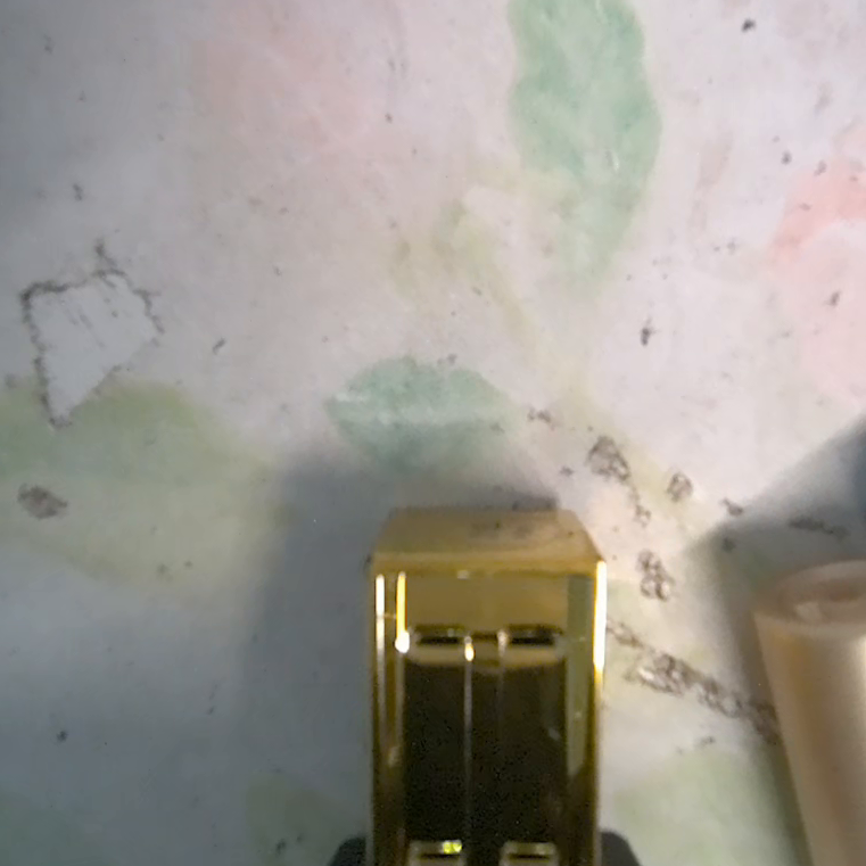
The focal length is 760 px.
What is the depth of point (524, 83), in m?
0.089
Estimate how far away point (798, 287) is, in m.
0.095
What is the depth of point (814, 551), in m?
0.098
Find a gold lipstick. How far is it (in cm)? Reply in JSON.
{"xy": [483, 629], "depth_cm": 7.5}
